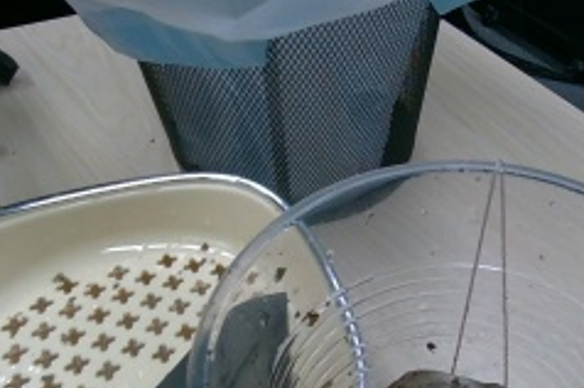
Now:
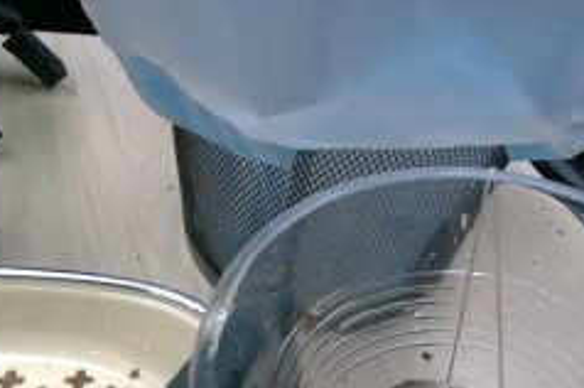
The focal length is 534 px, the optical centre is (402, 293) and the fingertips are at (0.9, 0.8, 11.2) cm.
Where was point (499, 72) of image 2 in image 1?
out of view
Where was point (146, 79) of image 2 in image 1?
[118, 27]
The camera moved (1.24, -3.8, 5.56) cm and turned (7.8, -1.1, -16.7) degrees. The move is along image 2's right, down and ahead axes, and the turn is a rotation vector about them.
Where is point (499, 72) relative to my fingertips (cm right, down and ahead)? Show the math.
In image 1: out of view, so can't triangulate
Depth: about 17.4 cm
Right of the camera = (x - centre x) * depth / focal length = (499 - 402) * 17.4 / 534 = 3.2 cm
Down from the camera = (y - centre y) * depth / focal length = (72 - 293) * 17.4 / 534 = -7.2 cm
From the fingertips = (right, down, depth) - fingertips = (3.2, -7.2, 17.4) - (0.9, 0.8, 11.2) = (2.3, -8.0, 6.2) cm
If I closed now, would that point be between the fingertips? no
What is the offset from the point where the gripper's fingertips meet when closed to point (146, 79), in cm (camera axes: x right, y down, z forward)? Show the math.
In image 1: (118, 27)
Lens distortion: small
Without the rotation = (118, 27) rotated by (-7.8, 1.1, 16.7) degrees = (220, 51)
Shift in x = 220 - 146 = 74 px
Pixels from centre = 220 - 402 = -182 px
Depth = (focal length * move right - pixels from centre * move ahead) / shift = (534 * 1.24 - (-182) * 5.56) / 74 = (662.16 - (-1011.92)) / 74 = 1674.08 / 74 = 22.6 cm
Right of the camera: about -11.0 cm
Down from the camera: about -9.1 cm
From the fingertips = (right, down, depth) - fingertips = (-11.0, -9.1, 22.6) - (0.9, 0.8, 11.2) = (-11.9, -9.9, 11.4) cm
If I closed now, would that point be between the fingertips? no
